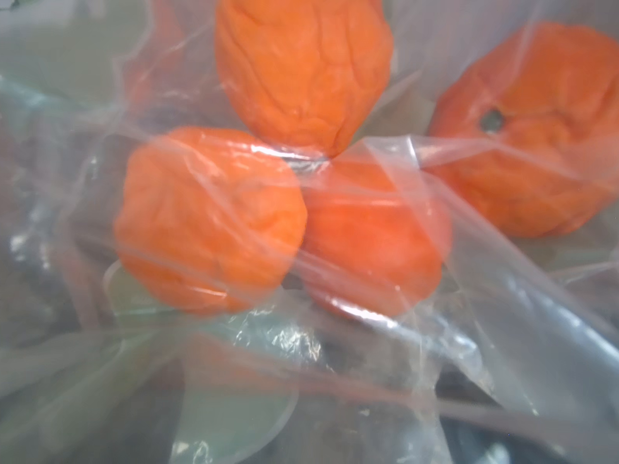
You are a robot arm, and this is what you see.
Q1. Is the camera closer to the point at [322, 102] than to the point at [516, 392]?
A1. Yes.

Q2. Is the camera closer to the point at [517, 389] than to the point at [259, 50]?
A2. No.

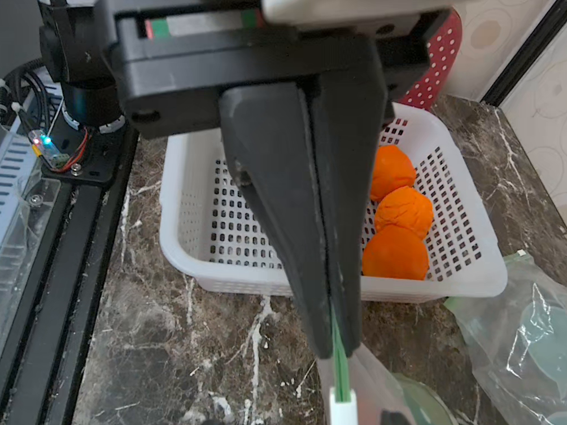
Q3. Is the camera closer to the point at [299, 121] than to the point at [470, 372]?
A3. Yes.

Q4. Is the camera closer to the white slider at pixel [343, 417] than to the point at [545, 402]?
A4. Yes.

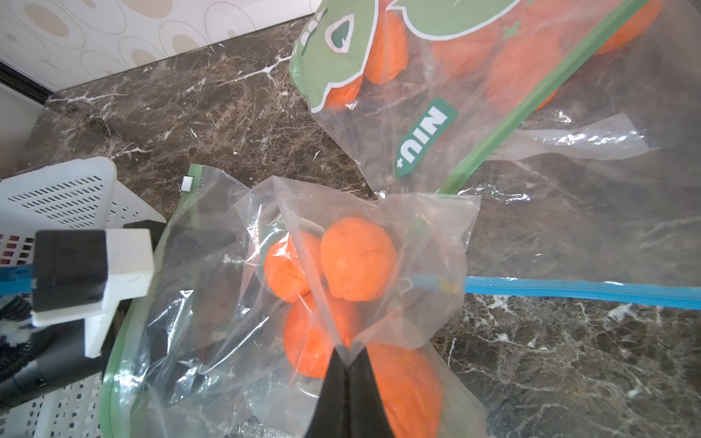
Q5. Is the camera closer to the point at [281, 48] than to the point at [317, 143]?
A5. No.

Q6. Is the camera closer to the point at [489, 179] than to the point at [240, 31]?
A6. Yes.

